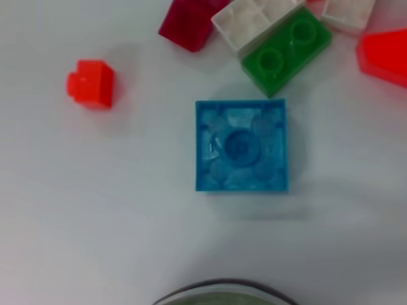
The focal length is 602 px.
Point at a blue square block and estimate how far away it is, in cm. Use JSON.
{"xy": [242, 145], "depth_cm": 20.9}
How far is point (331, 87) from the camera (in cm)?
22.0
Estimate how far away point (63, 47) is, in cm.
23.3
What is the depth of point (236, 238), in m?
0.212
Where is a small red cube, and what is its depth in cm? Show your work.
Position in the image: (90, 83)
Endpoints: (66, 85), (115, 85)
Size in the image = 115 - 66 = 49 px
Physical size ≈ 1.9 cm
Depth = focal length * physical size / size in the image = 602 * 1.9 / 49 = 23.3 cm
